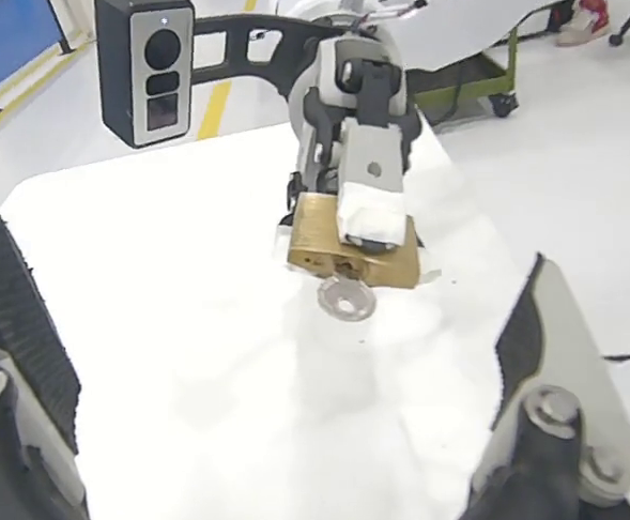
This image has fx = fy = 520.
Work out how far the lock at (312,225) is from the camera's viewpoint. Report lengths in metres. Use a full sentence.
The lock at (312,225) is at a depth of 0.179 m.
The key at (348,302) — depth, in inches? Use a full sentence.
The key at (348,302) lies at roughly 6.5 in from the camera.
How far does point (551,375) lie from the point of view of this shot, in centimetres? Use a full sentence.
Relative to the camera, point (551,375) sits at a depth of 9.4 cm.
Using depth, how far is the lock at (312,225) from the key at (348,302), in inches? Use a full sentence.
The vector from the lock at (312,225) to the key at (348,302) has a length of 1.2 in.
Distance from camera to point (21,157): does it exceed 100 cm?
yes
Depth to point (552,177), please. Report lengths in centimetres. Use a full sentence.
In this image, the depth of point (552,177) is roughly 157.6 cm.
